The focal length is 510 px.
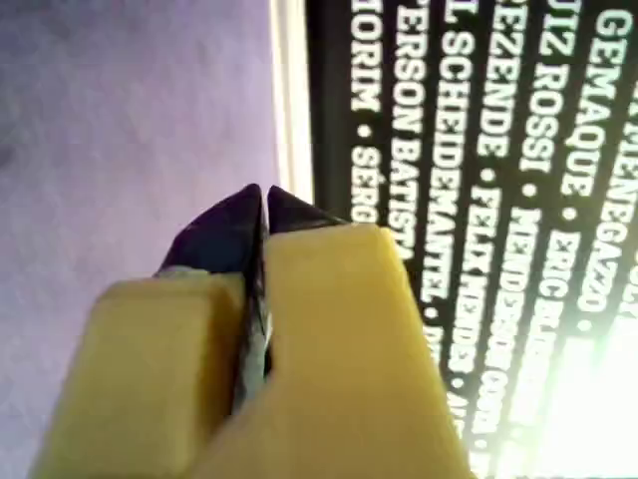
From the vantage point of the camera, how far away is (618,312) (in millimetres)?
572

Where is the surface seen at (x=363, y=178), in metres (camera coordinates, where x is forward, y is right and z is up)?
(0.594, 0.043, 0.090)

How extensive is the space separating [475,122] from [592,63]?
0.111 m

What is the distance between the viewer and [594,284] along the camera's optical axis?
565 millimetres

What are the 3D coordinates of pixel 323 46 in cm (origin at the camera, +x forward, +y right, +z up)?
(53.1, 0.0, 21.0)

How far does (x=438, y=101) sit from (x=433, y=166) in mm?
67

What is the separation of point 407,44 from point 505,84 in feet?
0.323

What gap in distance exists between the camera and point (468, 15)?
0.479 meters

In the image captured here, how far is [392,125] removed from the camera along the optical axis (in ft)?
1.815

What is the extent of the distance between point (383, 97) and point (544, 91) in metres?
0.150

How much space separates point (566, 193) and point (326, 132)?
249 millimetres

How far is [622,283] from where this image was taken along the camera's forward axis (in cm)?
55.5

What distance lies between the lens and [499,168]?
538mm

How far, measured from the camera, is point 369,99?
1.792 feet

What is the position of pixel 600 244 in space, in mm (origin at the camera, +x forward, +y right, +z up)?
(542, 277, 17)

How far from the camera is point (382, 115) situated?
1.808ft

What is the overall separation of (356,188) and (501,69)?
192mm

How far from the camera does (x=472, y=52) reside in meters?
0.493
